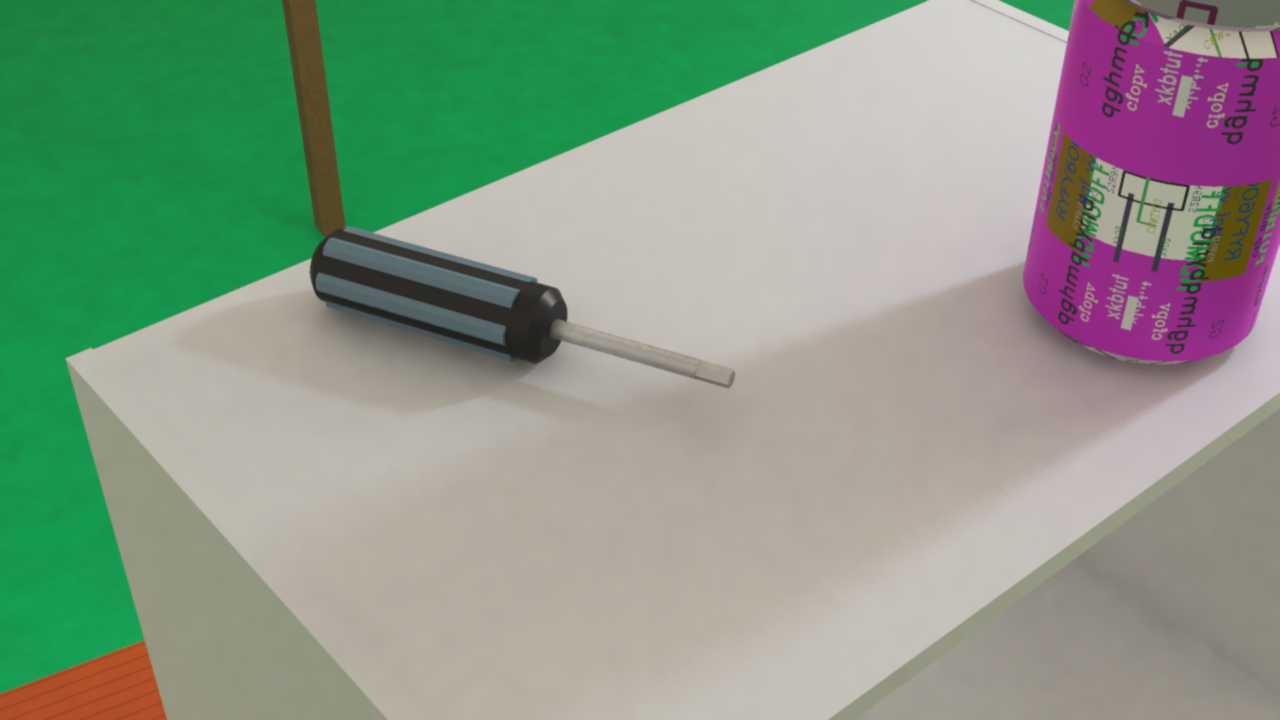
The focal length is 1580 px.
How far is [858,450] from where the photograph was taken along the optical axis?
43.6 centimetres

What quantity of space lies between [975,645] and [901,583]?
0.322 m

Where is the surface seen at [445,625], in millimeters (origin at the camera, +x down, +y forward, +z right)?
(65, 385, -47)

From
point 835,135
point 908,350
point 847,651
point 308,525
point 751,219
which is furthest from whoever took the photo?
point 835,135

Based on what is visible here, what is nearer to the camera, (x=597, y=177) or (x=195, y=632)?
(x=195, y=632)

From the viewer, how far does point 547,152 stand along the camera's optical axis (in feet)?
10.409

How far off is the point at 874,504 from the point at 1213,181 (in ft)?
0.408

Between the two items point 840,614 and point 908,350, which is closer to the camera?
point 840,614

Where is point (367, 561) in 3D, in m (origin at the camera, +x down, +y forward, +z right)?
(0.051, 0.402, -0.069)

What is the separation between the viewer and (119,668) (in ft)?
3.319

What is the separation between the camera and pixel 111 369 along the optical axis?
1.516ft

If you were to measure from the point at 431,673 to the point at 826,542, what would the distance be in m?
0.107

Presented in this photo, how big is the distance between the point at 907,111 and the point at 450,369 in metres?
0.217

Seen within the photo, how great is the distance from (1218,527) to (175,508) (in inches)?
17.26

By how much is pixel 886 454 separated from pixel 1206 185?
0.364 feet

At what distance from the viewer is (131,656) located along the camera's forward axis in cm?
101.9

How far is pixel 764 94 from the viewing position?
0.593 metres

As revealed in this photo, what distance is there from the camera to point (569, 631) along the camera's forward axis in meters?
0.384

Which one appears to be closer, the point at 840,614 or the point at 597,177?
the point at 840,614

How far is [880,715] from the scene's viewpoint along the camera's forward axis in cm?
66.9

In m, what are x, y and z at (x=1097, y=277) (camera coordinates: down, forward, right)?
(-0.023, 0.450, 0.130)

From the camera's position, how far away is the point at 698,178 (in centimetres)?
54.6

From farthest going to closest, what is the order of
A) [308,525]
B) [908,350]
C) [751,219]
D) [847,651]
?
[751,219]
[908,350]
[308,525]
[847,651]
